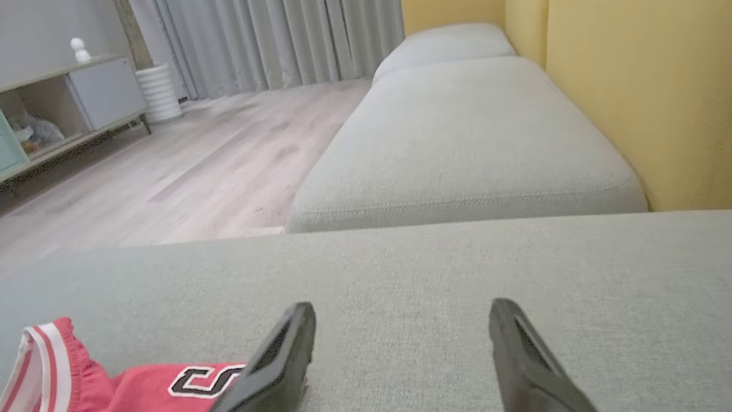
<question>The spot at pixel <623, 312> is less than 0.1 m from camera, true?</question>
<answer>No</answer>
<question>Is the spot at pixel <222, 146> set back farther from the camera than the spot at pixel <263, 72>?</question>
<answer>No</answer>
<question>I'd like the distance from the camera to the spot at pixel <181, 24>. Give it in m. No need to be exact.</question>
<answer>Estimated at 3.8 m.</answer>
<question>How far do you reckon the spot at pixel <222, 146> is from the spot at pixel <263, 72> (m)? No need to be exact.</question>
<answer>1.6 m</answer>
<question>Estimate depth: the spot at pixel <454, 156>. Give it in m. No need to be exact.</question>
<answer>That's 0.7 m.</answer>
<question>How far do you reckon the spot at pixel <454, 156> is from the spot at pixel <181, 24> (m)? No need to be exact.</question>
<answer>My estimate is 3.8 m.</answer>
